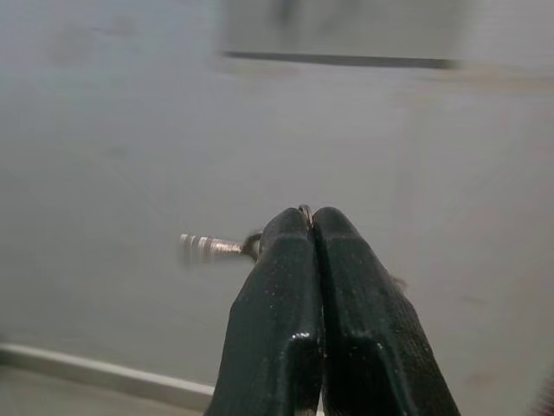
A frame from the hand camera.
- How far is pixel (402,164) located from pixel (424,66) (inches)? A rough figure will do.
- Straight line: 5 in.
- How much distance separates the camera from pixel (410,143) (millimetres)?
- Pixel (410,143) sits about 513 mm away.
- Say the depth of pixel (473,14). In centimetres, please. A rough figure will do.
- About 42 cm from the camera.
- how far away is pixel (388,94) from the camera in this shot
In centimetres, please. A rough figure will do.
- Pixel (388,94) sits about 49 cm away.
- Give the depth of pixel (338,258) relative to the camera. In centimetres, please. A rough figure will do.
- Somewhere near 7 cm.
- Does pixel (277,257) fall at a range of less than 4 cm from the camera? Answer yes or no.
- no
